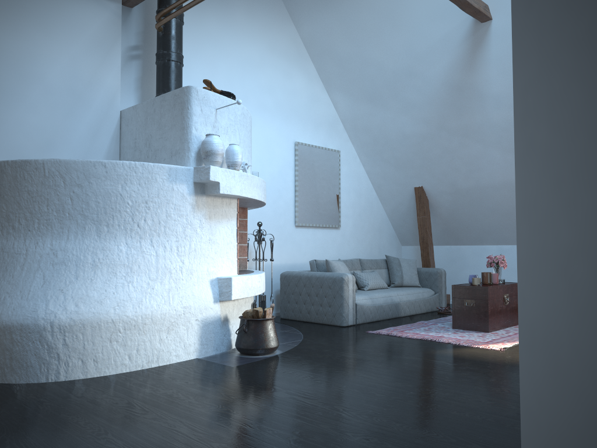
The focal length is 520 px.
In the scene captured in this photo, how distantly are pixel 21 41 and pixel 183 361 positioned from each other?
3167 millimetres

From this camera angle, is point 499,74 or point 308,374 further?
point 499,74

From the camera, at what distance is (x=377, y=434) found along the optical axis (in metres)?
2.50

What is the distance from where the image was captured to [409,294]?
23.1 ft

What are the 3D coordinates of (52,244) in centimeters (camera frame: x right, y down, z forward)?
(-185, 16, 389)

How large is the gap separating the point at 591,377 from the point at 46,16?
5.33m

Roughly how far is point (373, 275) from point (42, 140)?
4411 mm

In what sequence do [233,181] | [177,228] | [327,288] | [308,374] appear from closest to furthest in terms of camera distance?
[308,374] → [177,228] → [233,181] → [327,288]

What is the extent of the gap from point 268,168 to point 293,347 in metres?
2.89

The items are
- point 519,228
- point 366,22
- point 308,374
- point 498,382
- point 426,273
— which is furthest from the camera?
point 426,273

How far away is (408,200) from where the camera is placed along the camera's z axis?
27.4 ft

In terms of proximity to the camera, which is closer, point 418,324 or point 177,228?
point 177,228

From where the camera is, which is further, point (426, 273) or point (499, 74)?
point (426, 273)

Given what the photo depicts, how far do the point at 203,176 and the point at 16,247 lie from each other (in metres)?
1.52

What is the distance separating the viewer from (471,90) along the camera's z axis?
6555 mm

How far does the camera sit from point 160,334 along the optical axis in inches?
157

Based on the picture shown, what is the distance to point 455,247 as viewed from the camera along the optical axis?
27.7 ft

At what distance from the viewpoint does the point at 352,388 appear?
3.33 m

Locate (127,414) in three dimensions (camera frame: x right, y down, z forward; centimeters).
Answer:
(-93, 103, 281)

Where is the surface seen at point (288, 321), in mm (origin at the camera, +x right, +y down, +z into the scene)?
(-119, 1209, 6402)

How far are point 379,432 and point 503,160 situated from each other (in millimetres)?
5354

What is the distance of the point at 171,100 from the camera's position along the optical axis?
4610mm

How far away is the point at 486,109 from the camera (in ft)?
21.7
